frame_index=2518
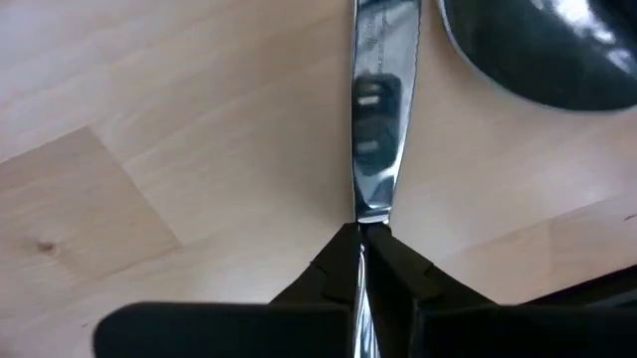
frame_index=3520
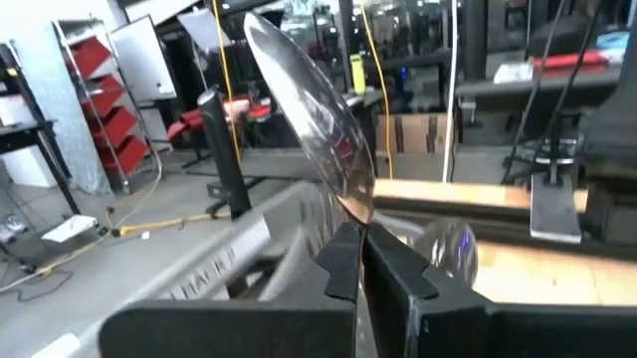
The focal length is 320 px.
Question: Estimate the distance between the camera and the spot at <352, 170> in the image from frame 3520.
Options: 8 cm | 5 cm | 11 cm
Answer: 11 cm

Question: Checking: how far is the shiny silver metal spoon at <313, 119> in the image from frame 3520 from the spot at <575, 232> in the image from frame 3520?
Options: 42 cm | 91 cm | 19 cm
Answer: 42 cm

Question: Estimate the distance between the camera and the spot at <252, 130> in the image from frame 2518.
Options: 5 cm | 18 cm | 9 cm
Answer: 9 cm

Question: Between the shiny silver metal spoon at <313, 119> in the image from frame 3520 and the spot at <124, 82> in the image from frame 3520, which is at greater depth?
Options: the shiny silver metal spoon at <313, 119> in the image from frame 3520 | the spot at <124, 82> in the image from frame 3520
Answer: the spot at <124, 82> in the image from frame 3520

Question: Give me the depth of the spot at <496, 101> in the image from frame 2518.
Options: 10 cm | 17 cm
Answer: 10 cm

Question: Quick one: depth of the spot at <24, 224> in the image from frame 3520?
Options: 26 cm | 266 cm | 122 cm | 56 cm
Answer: 266 cm

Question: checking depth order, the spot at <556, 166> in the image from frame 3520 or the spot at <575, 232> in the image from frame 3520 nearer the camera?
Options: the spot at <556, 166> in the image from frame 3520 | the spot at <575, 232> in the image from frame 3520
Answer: the spot at <575, 232> in the image from frame 3520

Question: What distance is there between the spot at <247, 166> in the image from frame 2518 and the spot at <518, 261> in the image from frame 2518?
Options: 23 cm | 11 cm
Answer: 11 cm

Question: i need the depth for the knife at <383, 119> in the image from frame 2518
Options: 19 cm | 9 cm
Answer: 9 cm

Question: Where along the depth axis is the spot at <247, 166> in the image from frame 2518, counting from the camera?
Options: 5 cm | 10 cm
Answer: 10 cm

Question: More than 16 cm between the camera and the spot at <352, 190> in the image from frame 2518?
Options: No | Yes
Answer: No

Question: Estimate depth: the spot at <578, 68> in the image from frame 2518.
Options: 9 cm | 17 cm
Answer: 9 cm

